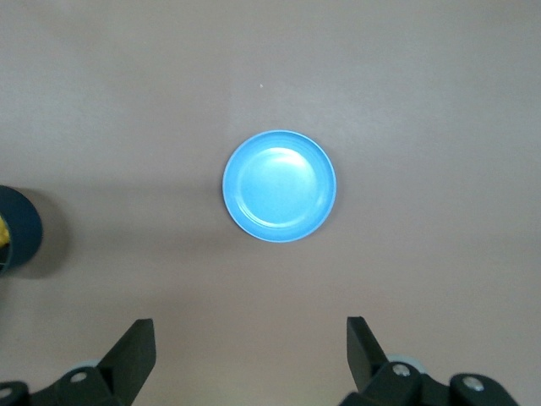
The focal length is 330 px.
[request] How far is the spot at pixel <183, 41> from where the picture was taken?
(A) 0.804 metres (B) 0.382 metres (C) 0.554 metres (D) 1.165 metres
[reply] (C)
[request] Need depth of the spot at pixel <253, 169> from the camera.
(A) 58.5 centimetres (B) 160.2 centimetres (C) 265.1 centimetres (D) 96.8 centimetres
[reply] (A)
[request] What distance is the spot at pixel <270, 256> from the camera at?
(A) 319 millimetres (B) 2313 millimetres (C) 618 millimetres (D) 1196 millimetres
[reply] (C)
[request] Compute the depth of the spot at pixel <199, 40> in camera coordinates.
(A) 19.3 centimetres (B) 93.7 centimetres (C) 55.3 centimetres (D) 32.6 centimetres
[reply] (C)
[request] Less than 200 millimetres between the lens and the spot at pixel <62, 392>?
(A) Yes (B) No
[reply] (A)
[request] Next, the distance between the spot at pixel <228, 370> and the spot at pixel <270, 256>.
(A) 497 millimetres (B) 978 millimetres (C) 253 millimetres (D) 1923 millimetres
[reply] (C)
